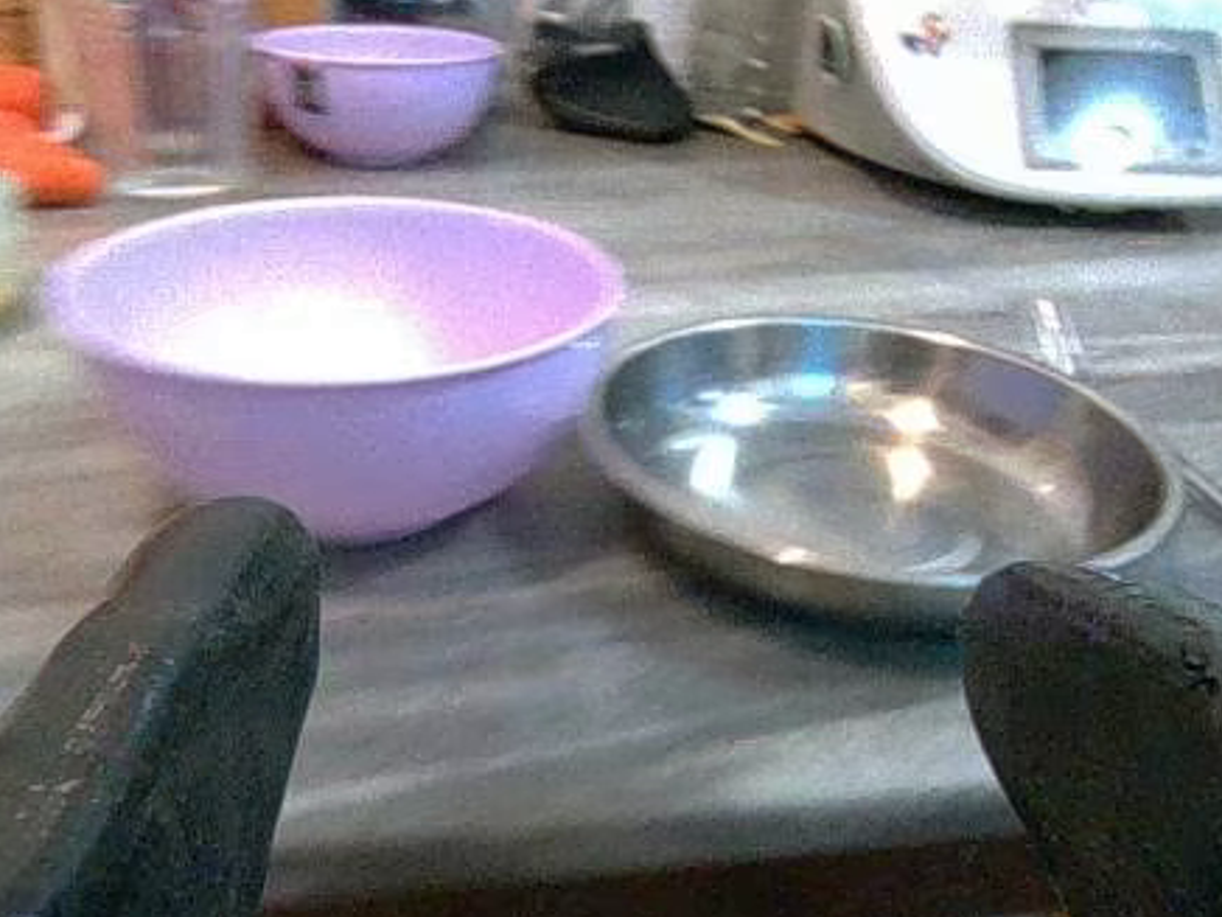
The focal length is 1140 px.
Q1. Width across the bowl at 329,346, please.
1. 0.018 metres 2. 0.120 metres 3. 0.064 metres 4. 0.034 metres
A1. 2

